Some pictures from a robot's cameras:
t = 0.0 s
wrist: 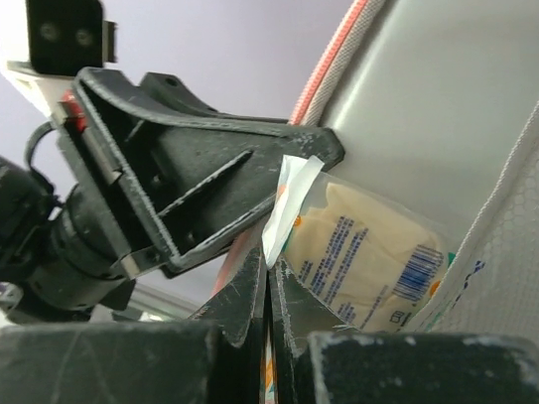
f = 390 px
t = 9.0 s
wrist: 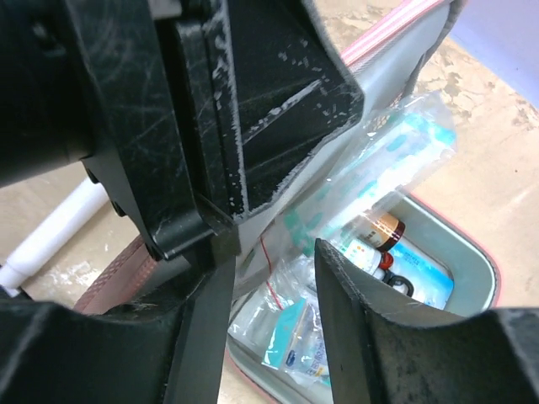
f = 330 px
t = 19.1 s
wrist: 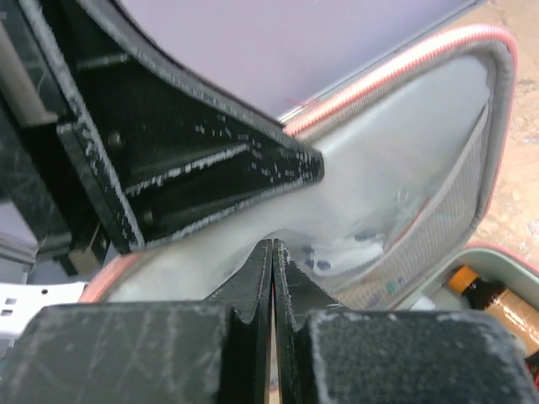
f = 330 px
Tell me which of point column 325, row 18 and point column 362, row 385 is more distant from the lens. Point column 325, row 18 is farther.
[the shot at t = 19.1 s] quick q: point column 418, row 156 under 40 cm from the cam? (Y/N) Y
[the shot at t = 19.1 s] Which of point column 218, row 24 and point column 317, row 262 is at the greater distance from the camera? Point column 218, row 24 is the farther one.
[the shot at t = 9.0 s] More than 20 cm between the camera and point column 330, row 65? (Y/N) N
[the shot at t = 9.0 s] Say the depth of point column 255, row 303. Approximately 37.8 cm.
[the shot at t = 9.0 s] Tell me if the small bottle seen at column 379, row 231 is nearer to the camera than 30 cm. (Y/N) N
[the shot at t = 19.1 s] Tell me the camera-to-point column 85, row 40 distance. Close to 9.0 cm.
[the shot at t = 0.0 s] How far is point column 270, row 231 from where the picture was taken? About 12.9 cm from the camera.
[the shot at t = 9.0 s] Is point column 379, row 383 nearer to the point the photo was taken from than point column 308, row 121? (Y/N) Y
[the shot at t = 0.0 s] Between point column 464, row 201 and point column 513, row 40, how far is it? About 5.4 cm, straight-line.
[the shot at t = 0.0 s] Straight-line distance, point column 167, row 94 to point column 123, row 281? About 12.9 cm, straight-line.
